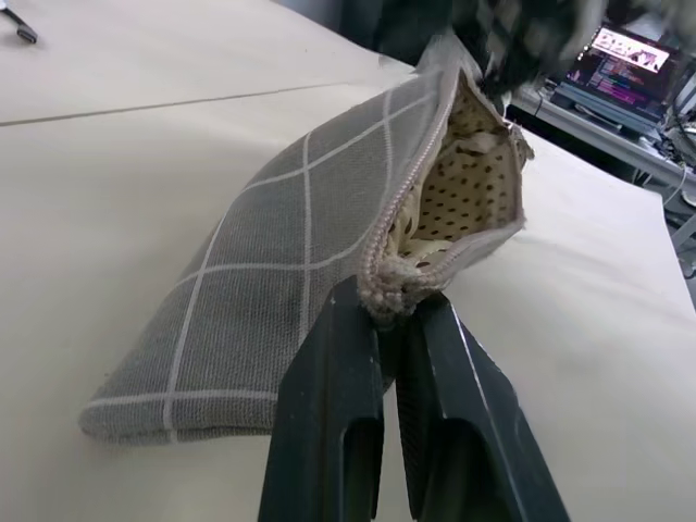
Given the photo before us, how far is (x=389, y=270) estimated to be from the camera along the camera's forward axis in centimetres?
7.5

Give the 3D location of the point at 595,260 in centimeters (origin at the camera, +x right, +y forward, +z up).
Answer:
(22.8, 38.8, 0.2)

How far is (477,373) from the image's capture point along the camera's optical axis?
0.06 meters

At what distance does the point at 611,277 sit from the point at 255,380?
37.1cm

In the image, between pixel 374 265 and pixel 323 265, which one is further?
pixel 323 265

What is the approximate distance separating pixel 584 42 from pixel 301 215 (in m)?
0.17

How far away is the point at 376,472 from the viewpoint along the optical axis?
0.210 feet

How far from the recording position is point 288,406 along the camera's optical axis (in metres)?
0.06

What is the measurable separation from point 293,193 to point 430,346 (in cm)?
10.7

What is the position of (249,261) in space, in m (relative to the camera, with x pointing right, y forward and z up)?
(-0.031, 0.136, 0.000)

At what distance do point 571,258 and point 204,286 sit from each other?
1.120ft

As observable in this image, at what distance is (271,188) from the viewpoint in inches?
6.52

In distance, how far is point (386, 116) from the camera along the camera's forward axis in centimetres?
15.9

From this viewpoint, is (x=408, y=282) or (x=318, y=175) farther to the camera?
(x=318, y=175)

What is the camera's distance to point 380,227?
82mm

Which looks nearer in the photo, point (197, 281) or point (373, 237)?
point (373, 237)

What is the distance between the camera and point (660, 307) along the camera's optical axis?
36.2cm

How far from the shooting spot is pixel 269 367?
10.5 cm

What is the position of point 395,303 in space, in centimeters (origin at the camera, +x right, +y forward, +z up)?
(0.8, 7.2, -0.7)

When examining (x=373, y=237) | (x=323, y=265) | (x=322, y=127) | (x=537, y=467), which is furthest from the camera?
(x=322, y=127)

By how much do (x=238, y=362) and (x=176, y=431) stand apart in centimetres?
2.3

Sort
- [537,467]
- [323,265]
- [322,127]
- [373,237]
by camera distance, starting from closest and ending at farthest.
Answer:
[537,467] < [373,237] < [323,265] < [322,127]

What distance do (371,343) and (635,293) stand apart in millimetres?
388
